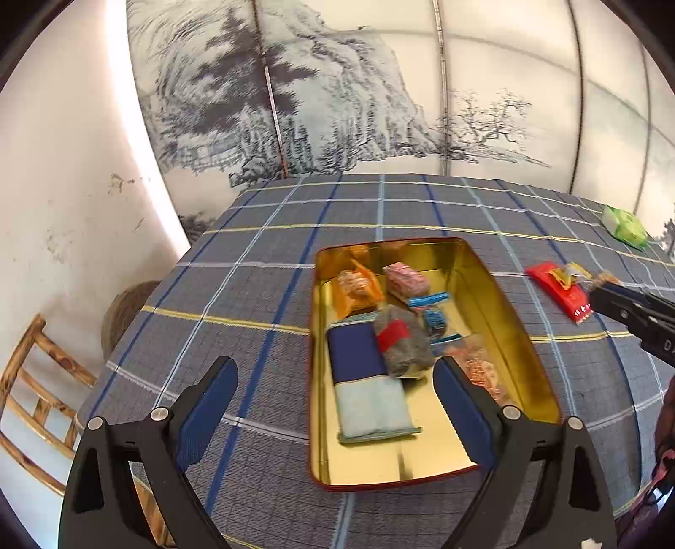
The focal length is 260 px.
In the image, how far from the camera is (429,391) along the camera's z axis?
20.1 centimetres

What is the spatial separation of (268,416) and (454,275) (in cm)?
25.9

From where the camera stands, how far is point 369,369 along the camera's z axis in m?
0.205

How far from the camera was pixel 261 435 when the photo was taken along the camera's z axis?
185 mm

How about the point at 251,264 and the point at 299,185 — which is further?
the point at 299,185

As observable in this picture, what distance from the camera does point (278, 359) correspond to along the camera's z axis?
0.798 feet

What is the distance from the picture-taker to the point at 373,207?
0.467 m

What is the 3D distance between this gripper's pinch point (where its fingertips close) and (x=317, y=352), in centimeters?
9.6

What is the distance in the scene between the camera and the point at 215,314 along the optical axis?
0.300 metres

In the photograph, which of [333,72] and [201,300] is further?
[333,72]

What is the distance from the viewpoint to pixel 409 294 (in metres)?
0.258

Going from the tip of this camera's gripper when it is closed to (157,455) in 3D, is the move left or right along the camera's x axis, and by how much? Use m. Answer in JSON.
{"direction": "left", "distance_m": 0.047}

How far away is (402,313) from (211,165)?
32.22 inches

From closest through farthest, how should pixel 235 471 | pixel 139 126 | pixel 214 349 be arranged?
pixel 235 471 → pixel 214 349 → pixel 139 126

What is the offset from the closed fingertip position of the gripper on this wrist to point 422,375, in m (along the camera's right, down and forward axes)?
(0.073, 0.039, 0.070)

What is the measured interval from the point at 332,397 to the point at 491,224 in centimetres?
39.1

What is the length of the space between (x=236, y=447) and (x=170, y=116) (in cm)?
93.8

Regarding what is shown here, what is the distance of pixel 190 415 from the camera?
0.216 feet

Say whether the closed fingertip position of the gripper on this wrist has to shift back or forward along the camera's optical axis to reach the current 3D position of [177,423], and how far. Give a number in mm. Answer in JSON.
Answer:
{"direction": "back", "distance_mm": 70}

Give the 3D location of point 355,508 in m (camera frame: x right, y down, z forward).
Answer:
(0.014, 0.158, 0.135)

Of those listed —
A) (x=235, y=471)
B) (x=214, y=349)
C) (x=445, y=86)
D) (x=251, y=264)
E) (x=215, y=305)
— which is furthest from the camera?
(x=445, y=86)

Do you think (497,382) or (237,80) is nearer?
(497,382)

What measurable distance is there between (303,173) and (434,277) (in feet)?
1.984

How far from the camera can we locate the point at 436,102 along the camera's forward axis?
0.559 m

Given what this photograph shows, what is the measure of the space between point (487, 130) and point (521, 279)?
0.574 meters

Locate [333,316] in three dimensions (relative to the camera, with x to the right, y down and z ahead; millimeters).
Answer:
(-3, 32, 276)

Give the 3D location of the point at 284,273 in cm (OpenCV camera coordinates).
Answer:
(-7.0, -1.8, 34.5)
